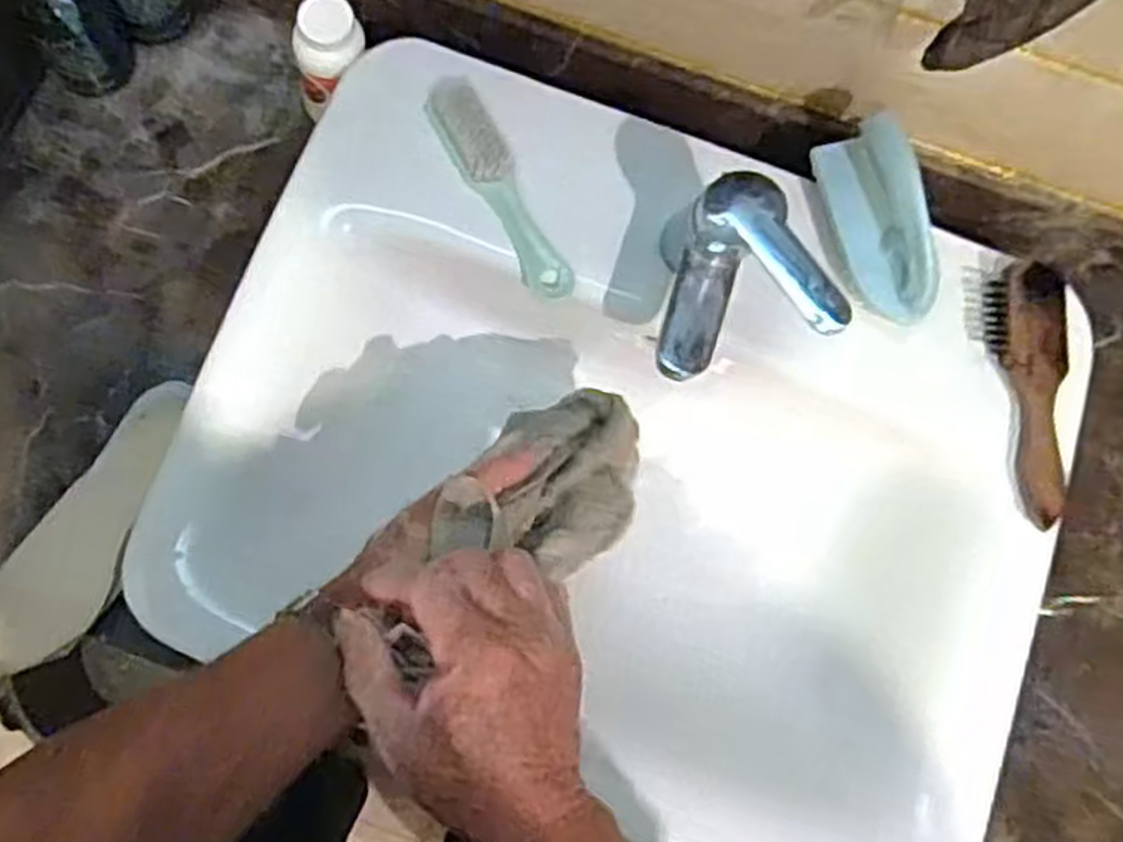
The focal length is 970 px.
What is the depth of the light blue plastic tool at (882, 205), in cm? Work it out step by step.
Edge pixels: (860, 123), (923, 318)
True size across the line of sight ≈ 13.0 cm
Size in the image = √((923 - 860)² + (318 - 123)²) = 205 px
Distance from the camera = focal length · true size / size in the image = 970 · 13.0 / 205 = 61.5 cm
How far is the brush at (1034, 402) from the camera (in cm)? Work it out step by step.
Edge pixels: (1025, 259), (1040, 530)
True size across the line of sight ≈ 17.4 cm
Size in the image = √((1040 - 1025)² + (530 - 259)²) = 271 px
Distance from the camera = focal length · true size / size in the image = 970 · 17.4 / 271 = 62.3 cm
